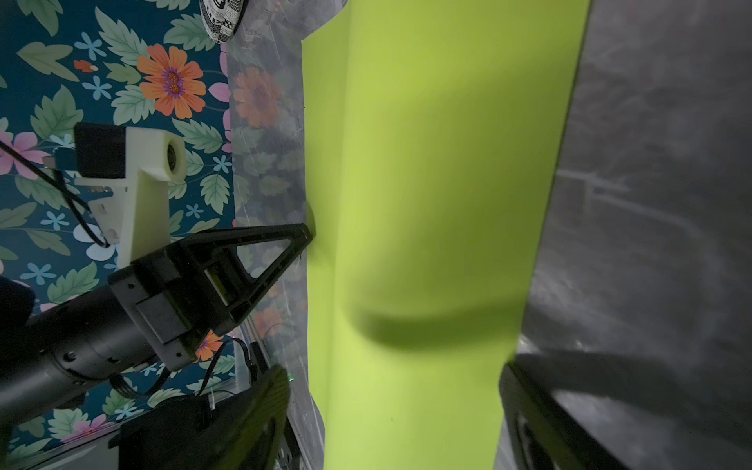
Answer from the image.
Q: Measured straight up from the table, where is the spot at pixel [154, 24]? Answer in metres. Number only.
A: 0.075
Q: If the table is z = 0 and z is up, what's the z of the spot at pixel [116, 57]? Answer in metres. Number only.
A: 0.126
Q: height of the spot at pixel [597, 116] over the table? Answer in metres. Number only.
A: 0.000
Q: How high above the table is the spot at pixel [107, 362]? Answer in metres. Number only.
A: 0.123
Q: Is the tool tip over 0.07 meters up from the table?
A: no
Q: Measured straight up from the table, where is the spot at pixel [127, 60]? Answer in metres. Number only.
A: 0.113
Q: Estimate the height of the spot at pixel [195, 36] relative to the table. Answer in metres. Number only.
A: 0.021
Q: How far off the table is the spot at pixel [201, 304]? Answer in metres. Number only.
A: 0.077
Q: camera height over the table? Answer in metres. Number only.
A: 0.088
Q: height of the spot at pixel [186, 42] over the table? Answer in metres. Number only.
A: 0.034
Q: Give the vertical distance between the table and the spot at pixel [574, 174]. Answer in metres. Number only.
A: 0.000
